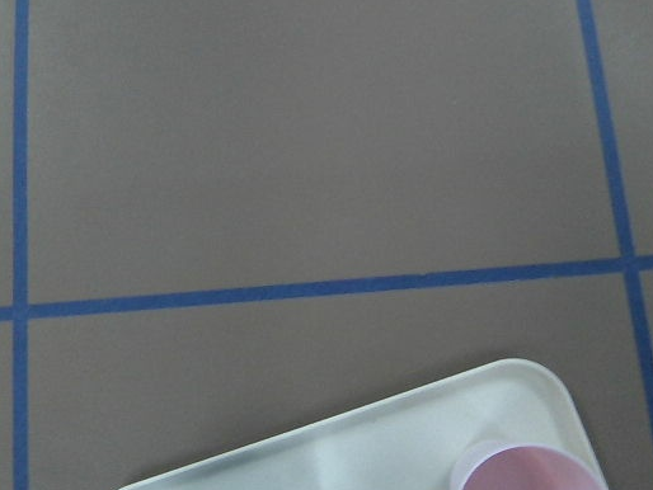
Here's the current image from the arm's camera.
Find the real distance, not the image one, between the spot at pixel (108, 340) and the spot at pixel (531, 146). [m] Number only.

0.306

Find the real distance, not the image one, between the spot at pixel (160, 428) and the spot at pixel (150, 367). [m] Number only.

0.039

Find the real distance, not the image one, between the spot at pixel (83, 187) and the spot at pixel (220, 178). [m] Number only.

0.094

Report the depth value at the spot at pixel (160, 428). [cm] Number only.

37.4

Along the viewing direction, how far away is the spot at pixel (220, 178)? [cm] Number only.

40.2

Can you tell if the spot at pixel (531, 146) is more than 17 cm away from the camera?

Yes

